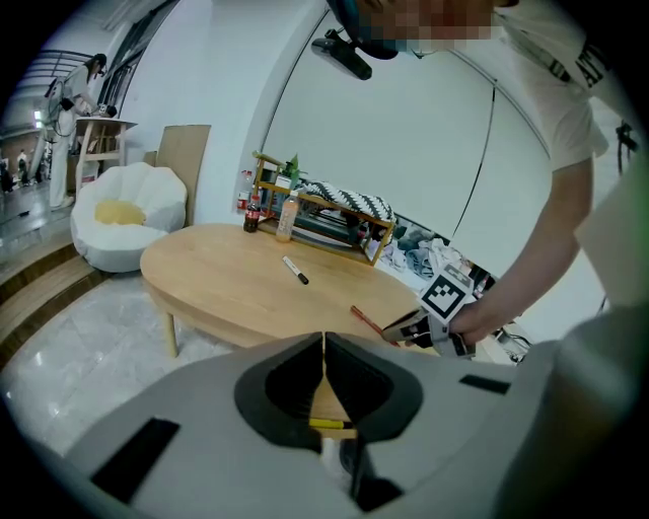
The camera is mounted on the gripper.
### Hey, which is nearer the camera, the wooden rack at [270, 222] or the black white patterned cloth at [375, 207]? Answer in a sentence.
The black white patterned cloth is in front.

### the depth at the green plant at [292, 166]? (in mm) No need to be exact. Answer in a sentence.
The green plant at [292, 166] sits about 671 millimetres away.

